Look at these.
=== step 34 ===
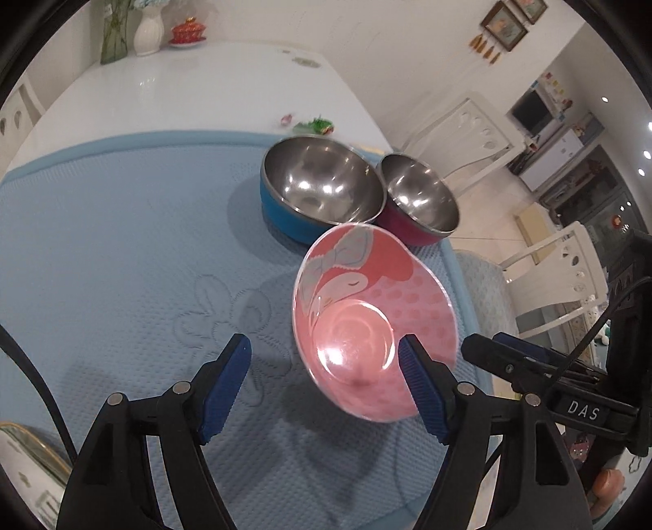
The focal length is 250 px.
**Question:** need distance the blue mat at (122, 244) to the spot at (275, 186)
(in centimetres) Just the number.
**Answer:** 15.7

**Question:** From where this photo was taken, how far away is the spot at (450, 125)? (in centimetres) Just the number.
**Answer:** 79.7

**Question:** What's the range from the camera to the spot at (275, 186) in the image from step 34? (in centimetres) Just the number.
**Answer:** 22.2

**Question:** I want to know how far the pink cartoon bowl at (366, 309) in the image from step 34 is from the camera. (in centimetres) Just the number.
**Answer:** 22.8

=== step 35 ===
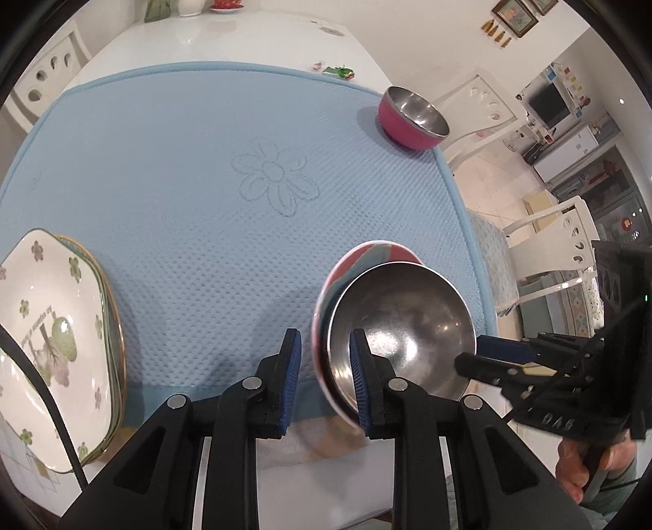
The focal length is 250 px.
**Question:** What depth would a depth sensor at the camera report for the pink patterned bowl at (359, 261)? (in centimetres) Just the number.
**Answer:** 15.8

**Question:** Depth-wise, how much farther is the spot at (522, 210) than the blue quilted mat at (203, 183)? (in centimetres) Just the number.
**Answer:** 197.2

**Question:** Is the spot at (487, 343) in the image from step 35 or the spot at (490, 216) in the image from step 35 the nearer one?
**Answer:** spot at (487, 343) in the image from step 35

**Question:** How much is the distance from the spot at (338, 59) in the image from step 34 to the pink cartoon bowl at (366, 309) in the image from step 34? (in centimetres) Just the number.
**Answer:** 86.3

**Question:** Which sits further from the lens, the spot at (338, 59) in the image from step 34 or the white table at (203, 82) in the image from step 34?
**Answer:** spot at (338, 59) in the image from step 34

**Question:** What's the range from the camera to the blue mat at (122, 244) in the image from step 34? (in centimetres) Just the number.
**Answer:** 17.3

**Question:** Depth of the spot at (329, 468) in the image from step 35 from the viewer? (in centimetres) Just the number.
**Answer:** 17.1

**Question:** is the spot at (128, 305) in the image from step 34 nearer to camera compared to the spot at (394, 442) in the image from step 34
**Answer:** Yes.

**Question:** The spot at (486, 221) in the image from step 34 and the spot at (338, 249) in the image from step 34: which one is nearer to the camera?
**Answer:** spot at (338, 249) in the image from step 34

